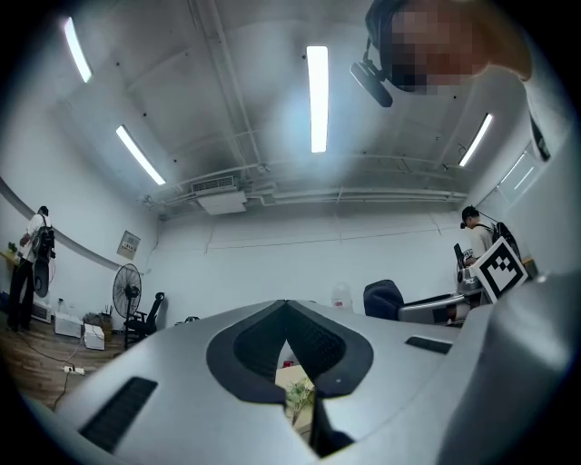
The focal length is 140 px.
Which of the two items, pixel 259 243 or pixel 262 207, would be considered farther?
pixel 262 207

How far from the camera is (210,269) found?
2.394 m

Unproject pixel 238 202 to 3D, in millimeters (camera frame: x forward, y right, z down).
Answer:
(2494, -978, -557)

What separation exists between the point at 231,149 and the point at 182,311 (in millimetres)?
3127

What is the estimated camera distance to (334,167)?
106.06 inches

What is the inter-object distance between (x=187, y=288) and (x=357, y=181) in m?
4.240

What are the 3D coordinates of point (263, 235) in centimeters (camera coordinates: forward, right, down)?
(262.6, -50.1, 7.1)

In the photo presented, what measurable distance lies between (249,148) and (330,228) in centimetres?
214.7

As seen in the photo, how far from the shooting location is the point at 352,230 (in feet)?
8.122

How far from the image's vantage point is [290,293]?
2.071 meters

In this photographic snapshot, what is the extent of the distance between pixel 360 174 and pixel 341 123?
4.121ft

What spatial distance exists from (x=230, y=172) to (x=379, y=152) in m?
3.232

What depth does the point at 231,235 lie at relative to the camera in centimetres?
271.0

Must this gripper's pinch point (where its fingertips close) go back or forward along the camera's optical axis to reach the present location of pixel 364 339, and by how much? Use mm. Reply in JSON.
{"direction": "back", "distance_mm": 55}

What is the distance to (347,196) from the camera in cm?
228.0

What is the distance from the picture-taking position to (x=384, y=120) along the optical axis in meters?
1.859

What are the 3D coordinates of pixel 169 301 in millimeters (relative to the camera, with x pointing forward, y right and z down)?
(2094, -2476, 1445)

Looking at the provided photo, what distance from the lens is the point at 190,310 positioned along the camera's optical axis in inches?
79.79

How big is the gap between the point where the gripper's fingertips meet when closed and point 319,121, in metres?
1.779

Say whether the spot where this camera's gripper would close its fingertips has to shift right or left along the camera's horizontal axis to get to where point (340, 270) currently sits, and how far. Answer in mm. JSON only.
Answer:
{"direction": "right", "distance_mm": 848}

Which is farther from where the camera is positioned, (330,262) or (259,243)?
(259,243)

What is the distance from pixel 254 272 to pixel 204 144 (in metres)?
2.463

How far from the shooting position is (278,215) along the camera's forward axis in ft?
9.228

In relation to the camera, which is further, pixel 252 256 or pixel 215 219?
pixel 215 219

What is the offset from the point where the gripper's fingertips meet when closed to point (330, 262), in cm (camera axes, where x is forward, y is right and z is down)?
(212.4, 69.4, 47.2)
